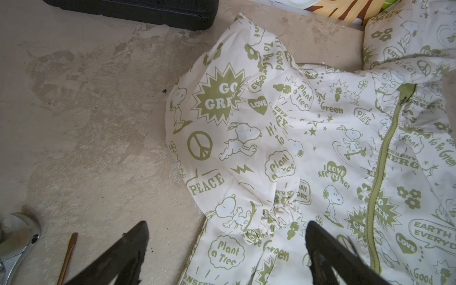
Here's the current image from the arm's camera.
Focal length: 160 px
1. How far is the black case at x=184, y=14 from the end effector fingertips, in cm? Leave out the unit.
27
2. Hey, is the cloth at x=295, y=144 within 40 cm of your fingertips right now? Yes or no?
yes
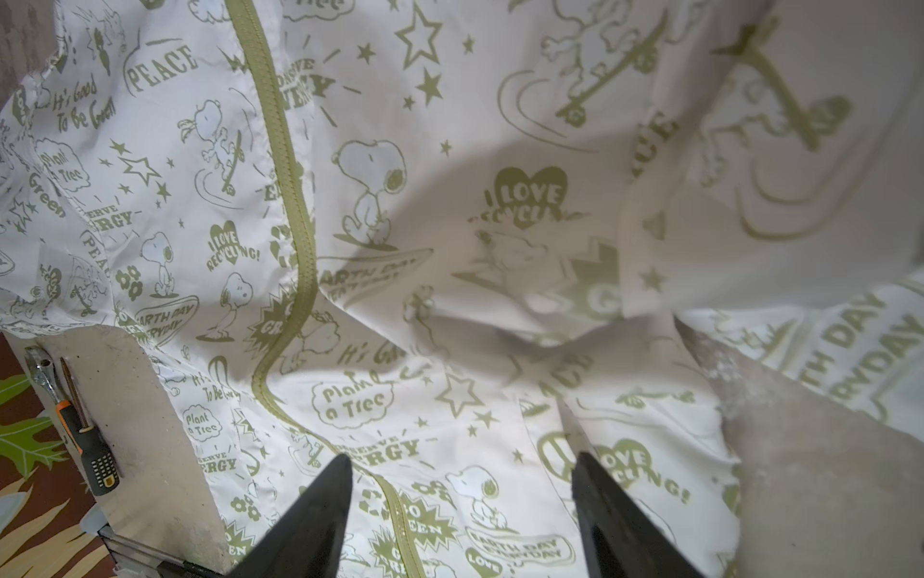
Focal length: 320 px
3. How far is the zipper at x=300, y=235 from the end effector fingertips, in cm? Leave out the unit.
19
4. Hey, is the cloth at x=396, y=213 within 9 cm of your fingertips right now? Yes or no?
no
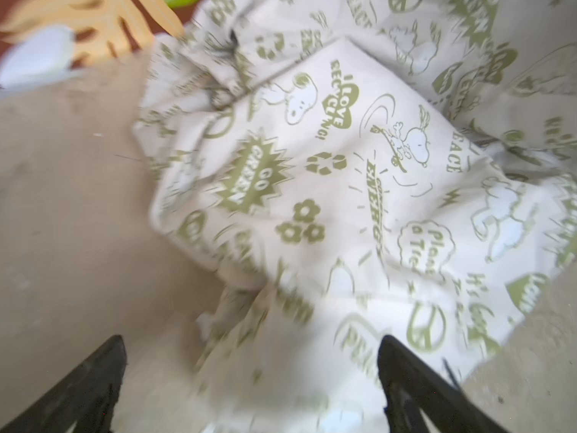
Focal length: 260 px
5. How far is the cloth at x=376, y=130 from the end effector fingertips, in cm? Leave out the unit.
18
